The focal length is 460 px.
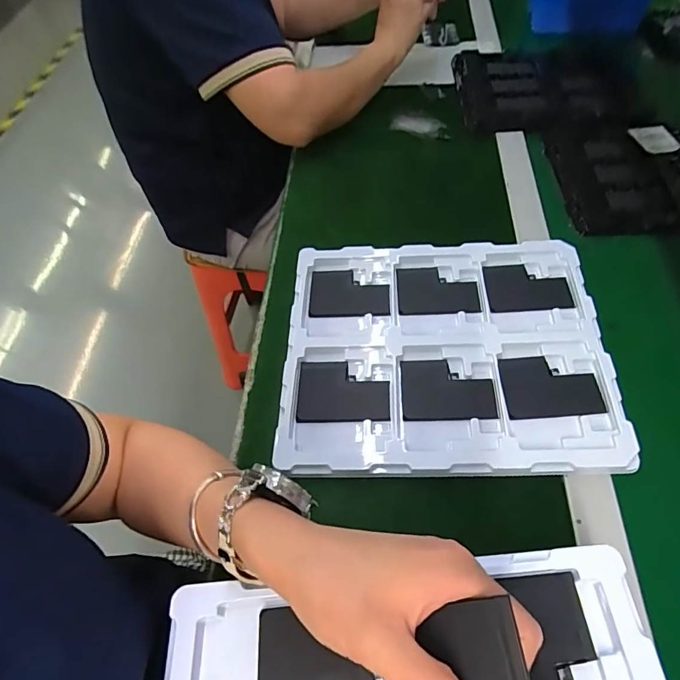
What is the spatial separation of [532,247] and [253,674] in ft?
1.629

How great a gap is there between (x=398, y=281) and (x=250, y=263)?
47.5 cm

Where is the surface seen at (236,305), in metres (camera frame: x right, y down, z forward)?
(-0.313, -0.097, 1.457)

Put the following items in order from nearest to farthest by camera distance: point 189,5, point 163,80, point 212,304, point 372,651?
point 372,651 < point 189,5 < point 163,80 < point 212,304

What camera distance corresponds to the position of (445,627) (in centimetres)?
18.3

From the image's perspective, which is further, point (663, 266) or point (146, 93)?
point (146, 93)

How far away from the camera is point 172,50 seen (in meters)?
0.638

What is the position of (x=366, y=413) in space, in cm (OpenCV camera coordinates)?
(2.6, 7.1, 42.8)

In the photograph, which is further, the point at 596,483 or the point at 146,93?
the point at 146,93

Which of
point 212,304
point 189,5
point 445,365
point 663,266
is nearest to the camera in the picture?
point 445,365

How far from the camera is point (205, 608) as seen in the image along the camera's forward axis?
270mm

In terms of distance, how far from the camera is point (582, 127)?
0.677 m

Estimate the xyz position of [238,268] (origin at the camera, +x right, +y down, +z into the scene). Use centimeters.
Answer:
(-20.1, -13.9, 96.6)

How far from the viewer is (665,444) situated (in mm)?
534

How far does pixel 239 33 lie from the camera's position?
597 millimetres

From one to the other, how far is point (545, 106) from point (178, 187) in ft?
2.032

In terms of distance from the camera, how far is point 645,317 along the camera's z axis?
1.702 feet

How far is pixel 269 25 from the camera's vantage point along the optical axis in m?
0.596

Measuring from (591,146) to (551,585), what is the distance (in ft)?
2.019

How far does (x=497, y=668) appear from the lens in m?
0.171

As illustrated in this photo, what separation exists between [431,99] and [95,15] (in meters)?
0.486

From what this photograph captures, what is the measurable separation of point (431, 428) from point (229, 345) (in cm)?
86.6

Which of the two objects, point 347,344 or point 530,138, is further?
point 530,138
